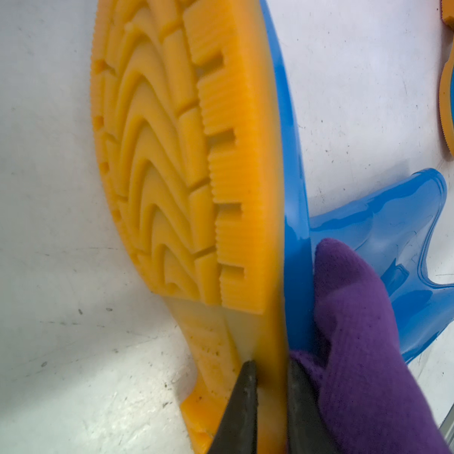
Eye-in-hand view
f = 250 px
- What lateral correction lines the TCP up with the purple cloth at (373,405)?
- right by 2.7 cm
